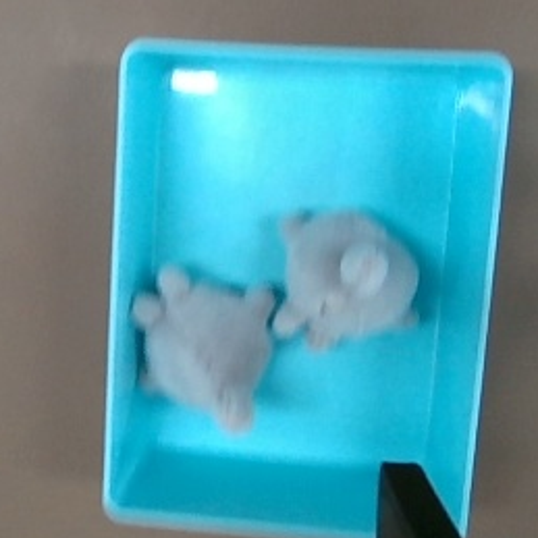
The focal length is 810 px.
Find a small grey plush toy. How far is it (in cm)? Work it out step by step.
Position in the image: (206, 333)
Endpoints: (146, 336), (267, 365)
Size in the image = √((267 - 146)² + (365 - 336)²) = 124 px
Actual size ≈ 9.1 cm
Depth = focal length · actual size / size in the image = 810 · 9.1 / 124 = 59.4 cm
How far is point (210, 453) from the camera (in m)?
0.64
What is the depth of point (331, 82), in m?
0.60
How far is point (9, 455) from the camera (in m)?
0.66
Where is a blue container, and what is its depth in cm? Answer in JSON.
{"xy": [241, 136], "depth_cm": 61.0}
